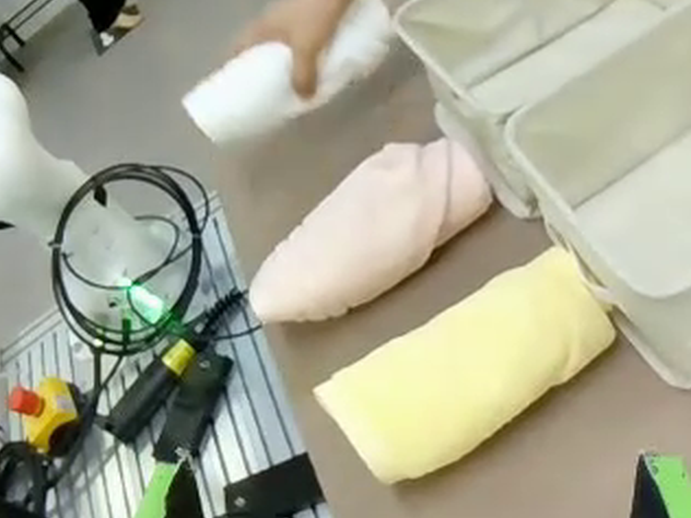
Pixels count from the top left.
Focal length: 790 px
Operator: Determine whether the spot at (22,12) is positioned at a distance of less than 10 meters from the camera.
Robot: Yes
Operator: At what distance from the camera does the spot at (147,265) appear, in metres? Roughly is fine. Just the number.
Robot: 1.08
Operator: Looking at this photo, is the spot at (160,383) or the spot at (250,127) farther from where the picture was taken?
Robot: spot at (160,383)
Operator: Quick one: the spot at (182,60) or the spot at (141,1), which is farther out from the camera?
Robot: spot at (141,1)
Operator: What's the distance to the spot at (230,427) from the camera position, in metres? Roughly is fine. Just the number.
Robot: 0.95
